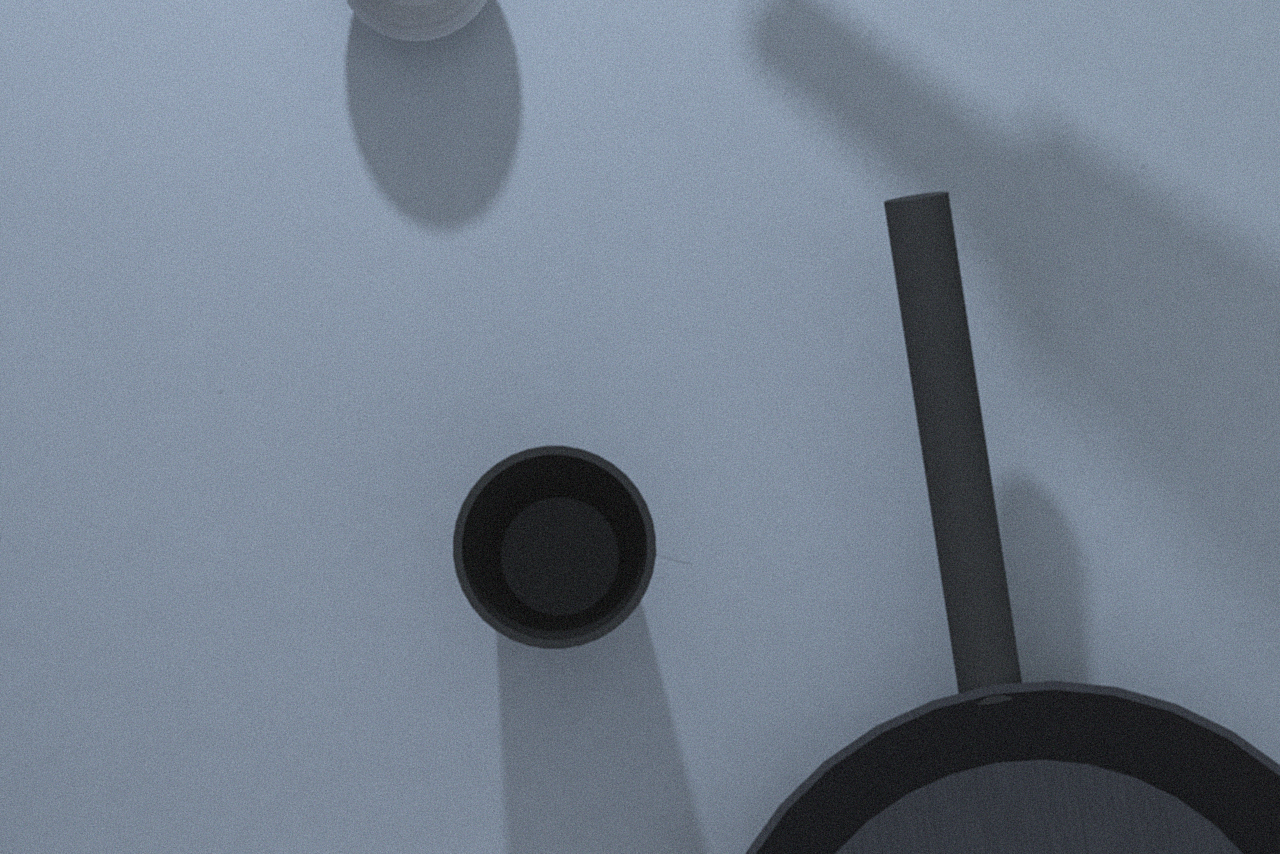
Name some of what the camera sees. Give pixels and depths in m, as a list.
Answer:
- cup (554, 547): 1.429 m

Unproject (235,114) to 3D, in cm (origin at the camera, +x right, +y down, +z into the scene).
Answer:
(-14.2, -11.0, 144.4)

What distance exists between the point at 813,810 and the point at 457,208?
245 mm

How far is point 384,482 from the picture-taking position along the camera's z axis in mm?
1435

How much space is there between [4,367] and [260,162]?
11.5cm

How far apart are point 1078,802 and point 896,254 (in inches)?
8.06

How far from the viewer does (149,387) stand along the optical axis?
4.717 ft

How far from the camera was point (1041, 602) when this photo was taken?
1431 millimetres

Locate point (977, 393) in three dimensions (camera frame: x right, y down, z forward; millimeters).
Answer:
(113, -11, 1381)

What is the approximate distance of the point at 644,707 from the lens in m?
1.43

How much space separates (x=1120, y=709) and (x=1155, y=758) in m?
0.03

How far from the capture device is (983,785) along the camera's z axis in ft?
4.67

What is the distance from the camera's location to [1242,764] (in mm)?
1389

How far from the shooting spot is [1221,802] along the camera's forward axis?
141.0cm

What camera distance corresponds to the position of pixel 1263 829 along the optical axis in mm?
1405
